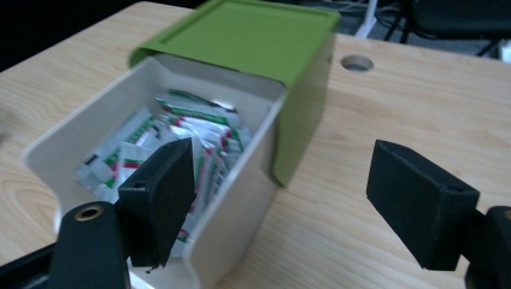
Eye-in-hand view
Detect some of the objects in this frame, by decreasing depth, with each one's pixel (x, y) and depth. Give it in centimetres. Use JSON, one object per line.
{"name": "small white packet", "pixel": [172, 104], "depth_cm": 23.6}
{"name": "small white packet", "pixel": [221, 129], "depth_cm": 22.4}
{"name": "green plastic lid", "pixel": [279, 42], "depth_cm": 21.2}
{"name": "small white packet", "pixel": [131, 155], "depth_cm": 20.3}
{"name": "white plastic bin", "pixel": [221, 237], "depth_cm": 15.5}

